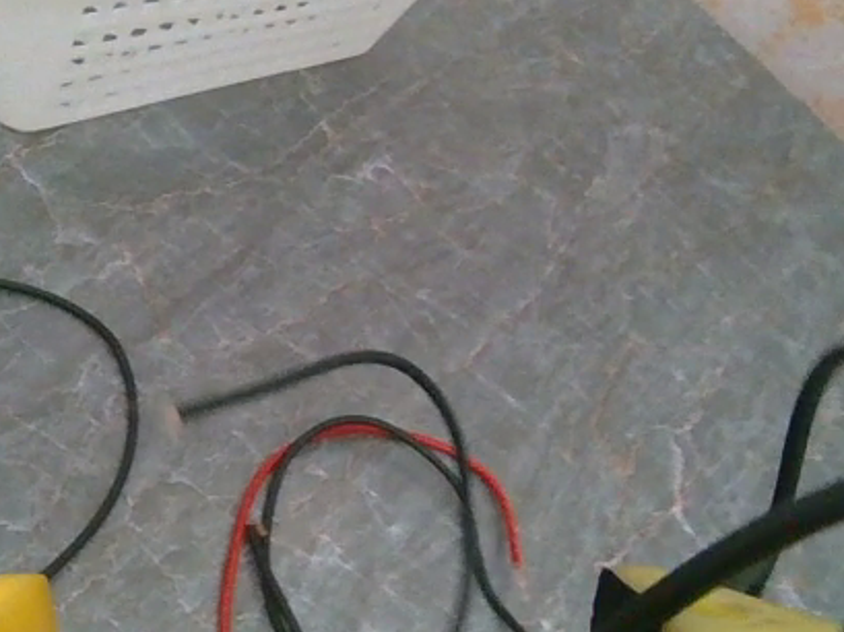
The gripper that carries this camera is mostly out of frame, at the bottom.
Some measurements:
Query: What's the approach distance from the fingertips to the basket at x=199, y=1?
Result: 8.9 inches.
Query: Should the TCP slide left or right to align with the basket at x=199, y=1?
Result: Left.
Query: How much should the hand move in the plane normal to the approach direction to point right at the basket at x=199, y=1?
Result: 1.7 inches left and 1.8 inches up.
